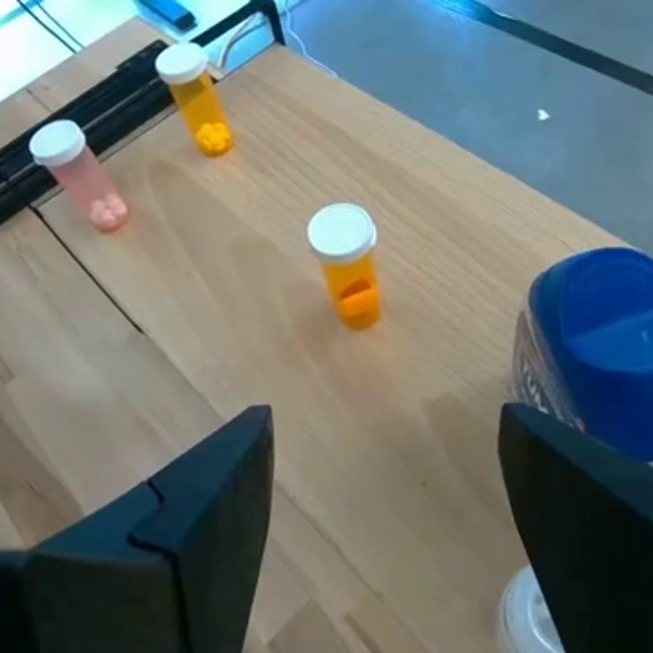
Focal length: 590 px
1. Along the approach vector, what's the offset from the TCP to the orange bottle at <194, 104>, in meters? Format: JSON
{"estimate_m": 0.252}
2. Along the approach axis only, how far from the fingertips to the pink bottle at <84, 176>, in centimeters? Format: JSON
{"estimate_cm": 21.8}
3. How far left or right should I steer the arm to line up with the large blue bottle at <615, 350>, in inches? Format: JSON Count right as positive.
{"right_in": 2.5}
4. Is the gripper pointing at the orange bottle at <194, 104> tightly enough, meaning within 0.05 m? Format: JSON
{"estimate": false}
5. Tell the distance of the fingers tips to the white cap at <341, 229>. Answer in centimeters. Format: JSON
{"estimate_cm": 13.6}
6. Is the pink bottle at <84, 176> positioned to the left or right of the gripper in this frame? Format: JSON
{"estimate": "left"}
